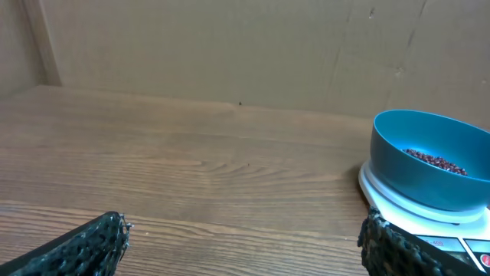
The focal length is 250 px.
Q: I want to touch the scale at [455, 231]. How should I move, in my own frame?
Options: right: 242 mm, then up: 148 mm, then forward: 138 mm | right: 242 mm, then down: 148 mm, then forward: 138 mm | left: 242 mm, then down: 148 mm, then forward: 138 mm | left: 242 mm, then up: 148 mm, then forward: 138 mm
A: right: 242 mm, then down: 148 mm, then forward: 138 mm
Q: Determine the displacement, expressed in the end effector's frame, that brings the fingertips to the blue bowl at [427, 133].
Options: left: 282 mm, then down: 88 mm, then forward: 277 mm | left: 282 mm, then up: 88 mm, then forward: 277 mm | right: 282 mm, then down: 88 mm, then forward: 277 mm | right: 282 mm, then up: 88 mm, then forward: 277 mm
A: right: 282 mm, then down: 88 mm, then forward: 277 mm
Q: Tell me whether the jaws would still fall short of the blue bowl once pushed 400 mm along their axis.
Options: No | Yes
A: No
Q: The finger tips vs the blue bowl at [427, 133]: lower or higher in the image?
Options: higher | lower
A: lower
